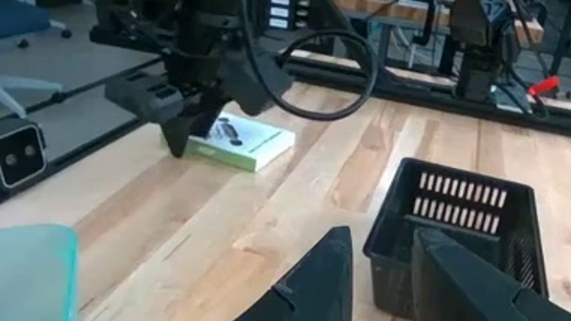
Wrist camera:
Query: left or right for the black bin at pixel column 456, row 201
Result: right
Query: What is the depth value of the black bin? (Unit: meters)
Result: 0.425
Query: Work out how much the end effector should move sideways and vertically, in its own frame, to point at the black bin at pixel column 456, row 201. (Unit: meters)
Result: right 0.085 / down 0.121
